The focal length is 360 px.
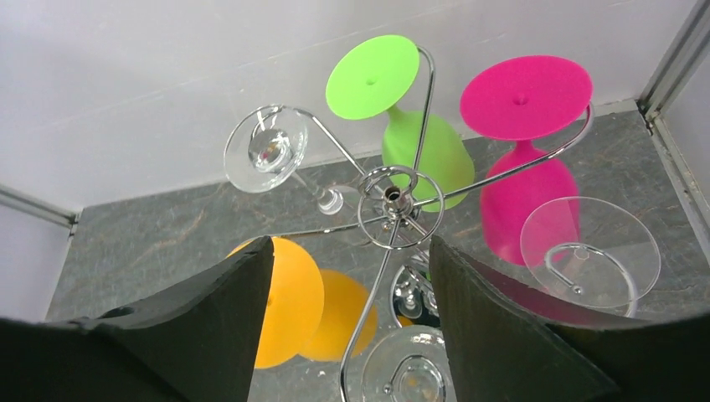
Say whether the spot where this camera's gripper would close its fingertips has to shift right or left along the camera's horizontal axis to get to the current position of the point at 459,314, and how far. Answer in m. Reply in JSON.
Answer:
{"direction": "right", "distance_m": 0.033}

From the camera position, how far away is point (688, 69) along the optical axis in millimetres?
469

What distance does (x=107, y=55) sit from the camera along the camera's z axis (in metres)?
0.46

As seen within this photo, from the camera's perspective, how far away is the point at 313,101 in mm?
552

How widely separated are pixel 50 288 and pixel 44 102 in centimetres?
45.1

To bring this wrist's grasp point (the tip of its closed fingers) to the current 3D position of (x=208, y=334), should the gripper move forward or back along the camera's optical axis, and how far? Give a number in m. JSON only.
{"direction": "back", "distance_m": 0.065}

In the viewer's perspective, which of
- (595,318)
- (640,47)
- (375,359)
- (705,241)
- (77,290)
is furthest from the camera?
(77,290)

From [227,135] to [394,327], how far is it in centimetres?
41.3

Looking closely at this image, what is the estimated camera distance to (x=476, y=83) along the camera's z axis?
0.793 feet

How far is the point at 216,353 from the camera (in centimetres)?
8.9

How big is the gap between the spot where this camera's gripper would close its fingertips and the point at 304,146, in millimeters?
116

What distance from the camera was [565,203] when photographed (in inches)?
7.63

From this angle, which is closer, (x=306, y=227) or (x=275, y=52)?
(x=275, y=52)

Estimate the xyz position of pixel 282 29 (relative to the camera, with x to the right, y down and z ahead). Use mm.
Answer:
(-86, -211, 439)

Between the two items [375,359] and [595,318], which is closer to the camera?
[595,318]

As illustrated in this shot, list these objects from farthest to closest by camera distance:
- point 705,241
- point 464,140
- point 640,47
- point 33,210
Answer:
point 33,210 > point 464,140 > point 640,47 > point 705,241

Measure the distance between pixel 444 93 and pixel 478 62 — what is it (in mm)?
67

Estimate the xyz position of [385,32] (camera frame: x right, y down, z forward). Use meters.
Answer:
(0.040, -0.211, 0.447)

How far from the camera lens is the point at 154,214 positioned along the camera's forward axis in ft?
2.46

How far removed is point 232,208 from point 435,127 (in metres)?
0.49

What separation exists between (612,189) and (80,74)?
2.462ft

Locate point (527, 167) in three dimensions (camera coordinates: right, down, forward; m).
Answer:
(0.123, -0.024, 0.253)

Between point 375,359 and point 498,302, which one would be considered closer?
point 498,302

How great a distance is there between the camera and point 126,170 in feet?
2.29

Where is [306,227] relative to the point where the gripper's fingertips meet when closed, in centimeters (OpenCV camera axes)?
(-8.0, 2.6, 47.6)

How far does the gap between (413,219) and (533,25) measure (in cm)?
36.3

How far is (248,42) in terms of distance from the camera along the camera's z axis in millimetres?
454
